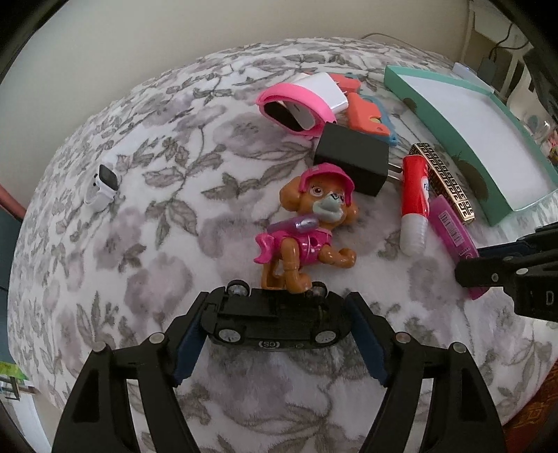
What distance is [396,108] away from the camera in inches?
7.28

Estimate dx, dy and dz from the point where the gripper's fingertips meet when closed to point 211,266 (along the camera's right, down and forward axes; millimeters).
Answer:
(-44, -17, 7)

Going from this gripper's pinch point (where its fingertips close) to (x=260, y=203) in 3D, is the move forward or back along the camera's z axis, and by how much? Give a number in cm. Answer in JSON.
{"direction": "forward", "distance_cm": 2.2}

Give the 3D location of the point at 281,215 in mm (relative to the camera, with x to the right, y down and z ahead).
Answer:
(2, -16, 146)

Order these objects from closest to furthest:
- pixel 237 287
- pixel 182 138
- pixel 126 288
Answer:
pixel 237 287 < pixel 126 288 < pixel 182 138

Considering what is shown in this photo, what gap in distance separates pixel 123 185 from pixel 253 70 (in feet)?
0.813

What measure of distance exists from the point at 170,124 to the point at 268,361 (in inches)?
10.98

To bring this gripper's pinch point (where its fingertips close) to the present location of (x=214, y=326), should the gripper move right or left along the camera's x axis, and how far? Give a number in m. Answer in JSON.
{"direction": "left", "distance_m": 0.029}

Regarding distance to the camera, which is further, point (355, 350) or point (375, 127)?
point (375, 127)

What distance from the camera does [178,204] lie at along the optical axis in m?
0.162

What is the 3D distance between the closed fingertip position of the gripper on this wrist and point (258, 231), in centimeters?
4.4

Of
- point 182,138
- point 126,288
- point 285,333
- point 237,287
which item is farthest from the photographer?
point 182,138

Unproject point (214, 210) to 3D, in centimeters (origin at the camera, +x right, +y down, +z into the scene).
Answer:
(-4.8, -2.2, 15.5)

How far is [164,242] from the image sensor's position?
0.150m

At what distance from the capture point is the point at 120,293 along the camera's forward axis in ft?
0.449

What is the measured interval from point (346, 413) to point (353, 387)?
1.8 cm

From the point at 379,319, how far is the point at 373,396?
2.24 inches

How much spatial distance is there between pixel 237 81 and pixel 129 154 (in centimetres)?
17.9

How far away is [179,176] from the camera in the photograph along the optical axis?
0.176 metres

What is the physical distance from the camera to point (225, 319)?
93 millimetres

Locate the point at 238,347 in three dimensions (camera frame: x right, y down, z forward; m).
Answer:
(-0.020, 0.053, 0.094)

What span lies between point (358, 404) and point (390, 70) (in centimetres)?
33.0

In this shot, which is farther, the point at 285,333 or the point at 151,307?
the point at 151,307

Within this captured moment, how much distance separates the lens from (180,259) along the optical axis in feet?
0.467

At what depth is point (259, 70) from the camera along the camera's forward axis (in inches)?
9.75

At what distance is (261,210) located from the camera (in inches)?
5.90

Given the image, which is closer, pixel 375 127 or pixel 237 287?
pixel 237 287
